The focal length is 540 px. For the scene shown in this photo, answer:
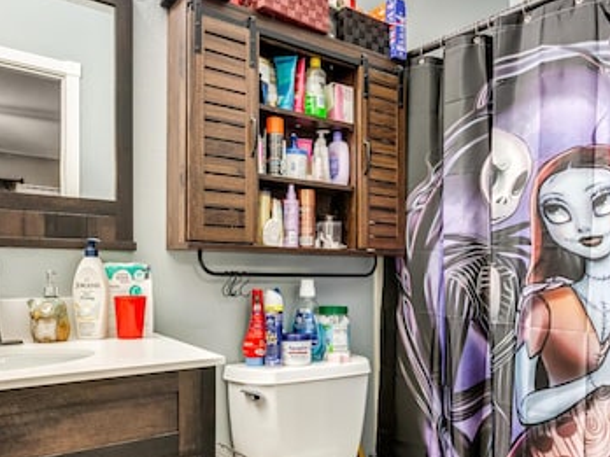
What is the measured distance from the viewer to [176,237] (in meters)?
1.53

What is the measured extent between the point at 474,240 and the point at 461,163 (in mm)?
242

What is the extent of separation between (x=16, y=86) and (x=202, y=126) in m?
0.45

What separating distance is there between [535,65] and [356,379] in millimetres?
1040

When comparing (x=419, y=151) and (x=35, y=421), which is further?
(x=419, y=151)

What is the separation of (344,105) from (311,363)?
0.85 m

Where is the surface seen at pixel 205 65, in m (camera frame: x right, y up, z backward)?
(-0.26, 0.43, -1.52)

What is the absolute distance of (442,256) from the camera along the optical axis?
1.69 m

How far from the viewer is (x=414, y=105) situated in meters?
1.87

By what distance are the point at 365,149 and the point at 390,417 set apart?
946 mm

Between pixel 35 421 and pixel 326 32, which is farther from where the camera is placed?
pixel 326 32

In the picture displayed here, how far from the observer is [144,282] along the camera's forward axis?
1.47 meters

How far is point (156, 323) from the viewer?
1.56 metres

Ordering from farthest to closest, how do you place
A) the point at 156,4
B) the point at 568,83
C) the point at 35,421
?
1. the point at 156,4
2. the point at 568,83
3. the point at 35,421

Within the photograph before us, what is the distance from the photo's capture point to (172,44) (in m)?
1.60

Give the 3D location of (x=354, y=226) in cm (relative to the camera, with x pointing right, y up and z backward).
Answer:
(17, 0, -179)

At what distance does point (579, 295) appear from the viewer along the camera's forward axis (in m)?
1.29

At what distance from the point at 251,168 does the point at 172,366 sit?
27.1 inches

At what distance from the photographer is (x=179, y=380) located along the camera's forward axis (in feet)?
3.49

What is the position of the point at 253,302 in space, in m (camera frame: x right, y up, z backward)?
(-0.16, -0.23, -1.65)

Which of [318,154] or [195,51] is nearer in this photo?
[195,51]

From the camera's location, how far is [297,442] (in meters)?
1.51

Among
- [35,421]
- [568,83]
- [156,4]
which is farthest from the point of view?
[156,4]
